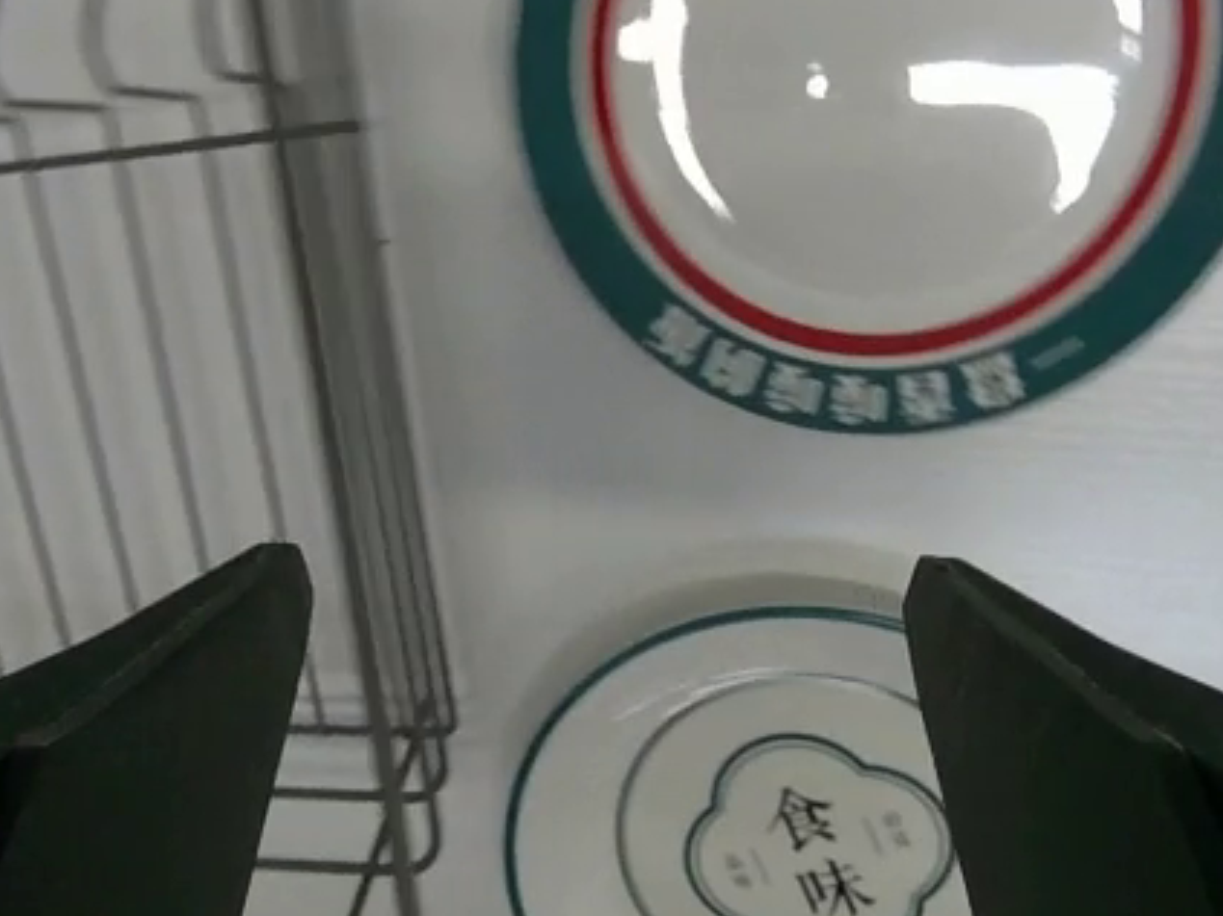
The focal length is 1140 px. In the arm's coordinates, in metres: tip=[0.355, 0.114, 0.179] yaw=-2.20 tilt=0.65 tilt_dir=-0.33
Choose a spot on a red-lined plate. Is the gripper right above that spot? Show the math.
Red-lined plate: at (903, 56)
Where the gripper would land: (745, 335)
Gap right in the picture ≈ 0.041 m
Gap up in the picture ≈ 0.077 m
Picture right, in the arm's axes = (cos(yaw), sin(yaw)) = (cos(-2.20), sin(-2.20)) = (-0.589, -0.808)
Picture up, in the arm's axes = (-sin(yaw), cos(yaw)) = (0.808, -0.589)
Move = gap right × picture right + gap up × picture up = 0.041 × (-0.589, -0.808) + 0.077 × (0.808, -0.589) = (0.038, -0.078) m
Goal = tip + move = (0.355, 0.114) + (0.038, -0.078) = (0.393, 0.036) m
Distance to move = √(0.038² + (-0.078)²) = 0.087 m
Lined up (within 0.02 m)? 0.087 ≥ 0.02, so no
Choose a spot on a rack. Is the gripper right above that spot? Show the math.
Rack: at (21, 284)
Where the gripper would land: (745, 335)
Gap right in the picture ≈ -0.240 m
Gap up in the picture ≈ 0.009 m
Picture right, in the arm's axes = (cos(yaw), sin(yaw)) = (cos(-2.20), sin(-2.20)) = (-0.589, -0.808)
Picture up, in the arm's axes = (-sin(yaw), cos(yaw)) = (0.808, -0.589)
Move = gap right × picture right + gap up × picture up = -0.240 × (-0.589, -0.808) + 0.009 × (0.808, -0.589) = (0.149, 0.189) m
Goal = tip + move = (0.355, 0.114) + (0.149, 0.189) = (0.504, 0.303) m
Distance to move = √(0.149² + 0.189²) = 0.241 m
Lined up (within 0.02 m)? 0.241 ≥ 0.02, so no
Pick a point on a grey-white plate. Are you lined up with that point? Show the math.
Grey-white plate: at (805, 833)
Where the gripper would land: (745, 335)
Gap right in the picture ≈ 0.023 m
Gap up in the picture ≈ -0.165 m
Picture right, in the arm's axes = (cos(yaw), sin(yaw)) = (cos(-2.20), sin(-2.20)) = (-0.589, -0.808)
Picture up, in the arm's axes = (-sin(yaw), cos(yaw)) = (0.808, -0.589)
Move = gap right × picture right + gap up × picture up = 0.023 × (-0.589, -0.808) + (-0.165) × (0.808, -0.589) = (-0.147, 0.079) m
Goal = tip + move = (0.355, 0.114) + (-0.147, 0.079) = (0.208, 0.193) m
Distance to move = √((-0.147)² + 0.079²) = 0.167 m
Lined up (within 0.02 m)? 0.167 ≥ 0.02, so no
